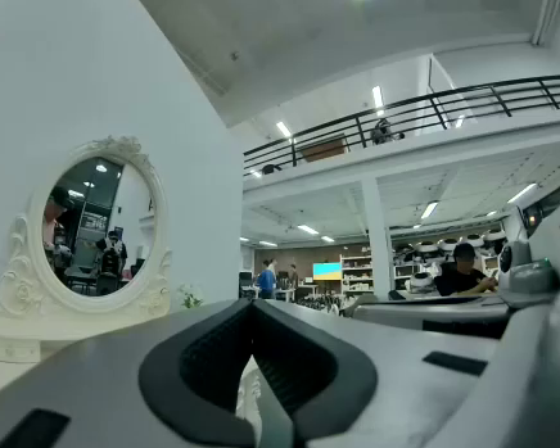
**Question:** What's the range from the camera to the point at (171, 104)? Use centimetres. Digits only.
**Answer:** 87.2

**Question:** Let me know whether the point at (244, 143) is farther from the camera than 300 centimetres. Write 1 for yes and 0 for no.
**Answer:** 1

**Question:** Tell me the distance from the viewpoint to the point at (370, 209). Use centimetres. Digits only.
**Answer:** 266.1

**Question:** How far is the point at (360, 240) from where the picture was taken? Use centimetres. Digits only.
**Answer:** 646.0

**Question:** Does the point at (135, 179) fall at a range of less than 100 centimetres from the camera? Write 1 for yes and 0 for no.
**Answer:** 1

